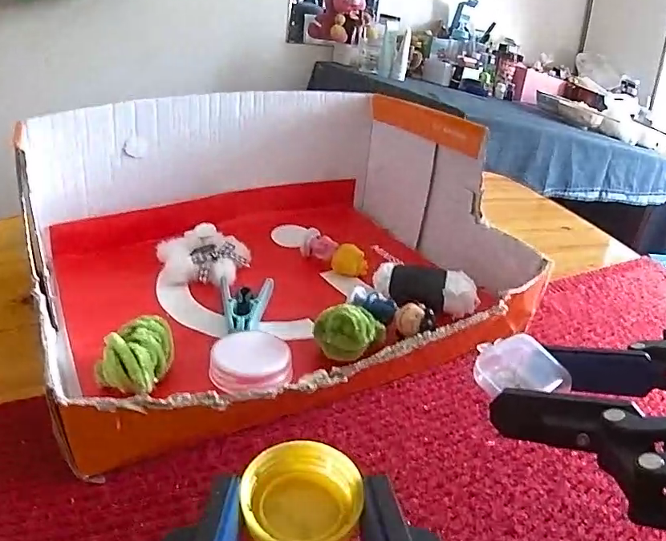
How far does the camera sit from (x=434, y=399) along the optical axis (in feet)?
0.797

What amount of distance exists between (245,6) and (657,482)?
57.12 inches

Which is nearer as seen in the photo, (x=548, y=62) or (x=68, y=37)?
(x=68, y=37)

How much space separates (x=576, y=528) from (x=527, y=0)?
1.963 meters

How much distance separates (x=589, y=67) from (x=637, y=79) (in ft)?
0.677

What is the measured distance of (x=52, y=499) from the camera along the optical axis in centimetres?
15.8

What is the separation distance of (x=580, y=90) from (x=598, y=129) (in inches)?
13.15

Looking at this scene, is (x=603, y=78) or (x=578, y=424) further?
(x=603, y=78)

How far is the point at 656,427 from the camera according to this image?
11.4 cm

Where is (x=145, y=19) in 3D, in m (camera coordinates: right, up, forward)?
(-0.481, 0.704, 1.144)

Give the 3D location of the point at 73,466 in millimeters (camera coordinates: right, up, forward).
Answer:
(-104, -75, 165)

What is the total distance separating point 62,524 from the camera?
0.150 meters

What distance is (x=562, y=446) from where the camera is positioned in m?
0.140

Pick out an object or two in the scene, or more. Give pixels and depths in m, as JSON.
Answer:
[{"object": "yellow cap", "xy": [302, 510], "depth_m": 0.114}]

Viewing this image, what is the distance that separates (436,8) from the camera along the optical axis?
1.487 metres

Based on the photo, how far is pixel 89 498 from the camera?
0.535 ft

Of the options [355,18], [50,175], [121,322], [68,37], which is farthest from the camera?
[355,18]

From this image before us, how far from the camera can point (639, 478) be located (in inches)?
3.92
